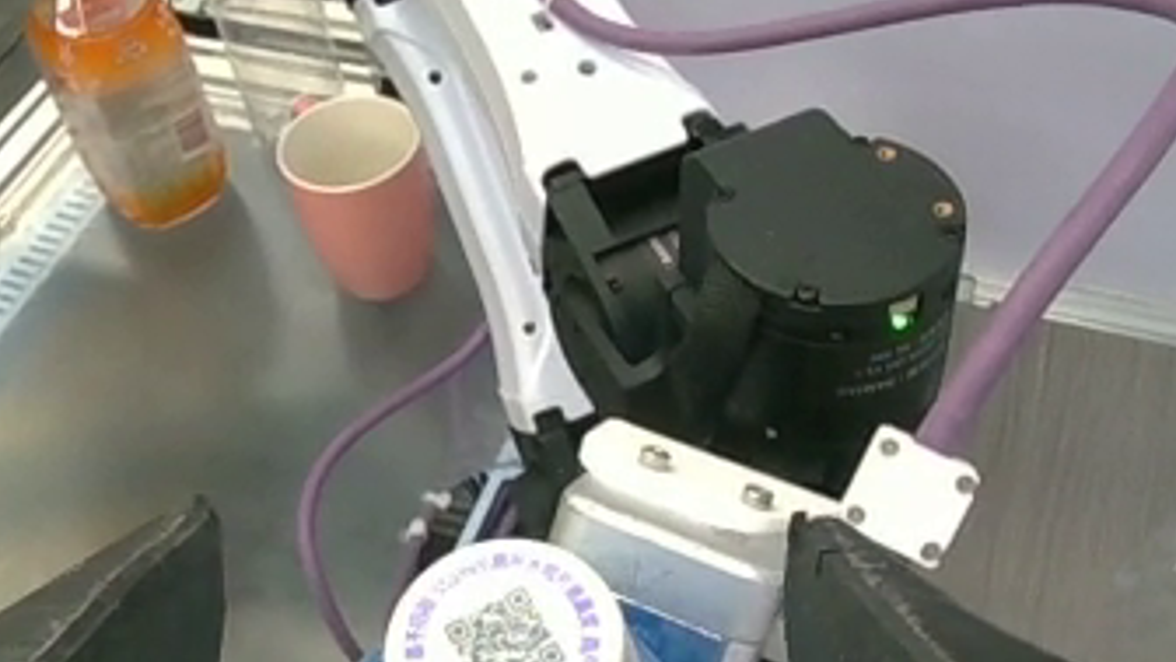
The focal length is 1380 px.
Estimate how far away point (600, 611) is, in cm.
16.3
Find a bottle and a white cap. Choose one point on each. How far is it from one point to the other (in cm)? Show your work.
Bottle: pixel (103, 26), depth ≈ 79.6 cm
White cap: pixel (505, 639), depth ≈ 16.1 cm
Gap across the image ≈ 33.6 cm
Depth gap = 79.6 - 16.1 = 63.5 cm
Total distance = √(gap across the image² + depth gap²) = √(33.6² + 63.5²) = 71.8 cm
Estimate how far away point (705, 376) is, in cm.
32.3
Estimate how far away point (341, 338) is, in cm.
82.5
